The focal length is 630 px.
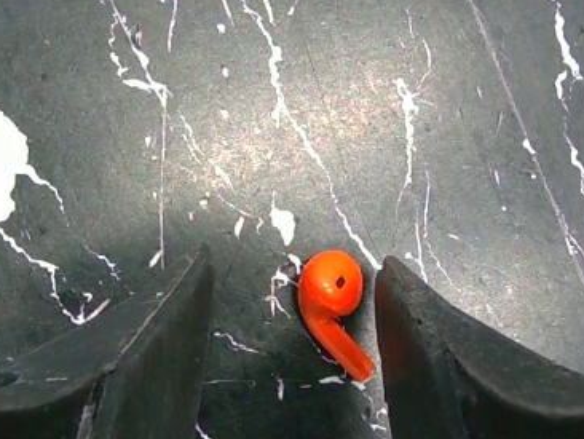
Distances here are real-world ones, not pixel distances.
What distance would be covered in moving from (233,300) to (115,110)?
2.13 inches

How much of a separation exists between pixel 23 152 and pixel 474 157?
0.113 meters

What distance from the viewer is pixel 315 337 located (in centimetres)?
15.3

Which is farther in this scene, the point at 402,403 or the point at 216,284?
the point at 216,284

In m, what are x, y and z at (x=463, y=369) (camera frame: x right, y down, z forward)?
(0.022, 0.019, 0.082)

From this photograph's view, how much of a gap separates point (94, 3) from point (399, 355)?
10.9cm

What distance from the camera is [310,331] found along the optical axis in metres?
0.155

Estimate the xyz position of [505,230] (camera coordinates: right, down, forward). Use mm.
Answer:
(56, 3, 165)

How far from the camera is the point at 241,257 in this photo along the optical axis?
0.505 feet

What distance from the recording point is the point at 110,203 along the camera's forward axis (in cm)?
15.0

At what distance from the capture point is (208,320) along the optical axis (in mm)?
147

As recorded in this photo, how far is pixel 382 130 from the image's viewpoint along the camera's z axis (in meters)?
0.160

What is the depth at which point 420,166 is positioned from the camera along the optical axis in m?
0.161

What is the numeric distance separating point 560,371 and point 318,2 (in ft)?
0.363

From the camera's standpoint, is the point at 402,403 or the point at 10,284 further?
the point at 10,284

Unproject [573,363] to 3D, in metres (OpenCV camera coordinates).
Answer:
(0.075, 0.038, 0.167)

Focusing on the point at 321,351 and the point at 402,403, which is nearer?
the point at 402,403

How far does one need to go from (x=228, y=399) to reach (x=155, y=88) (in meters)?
0.077

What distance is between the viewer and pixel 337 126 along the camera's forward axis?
0.158m

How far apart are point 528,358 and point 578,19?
12.0 centimetres

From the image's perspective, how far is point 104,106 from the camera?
0.150 meters
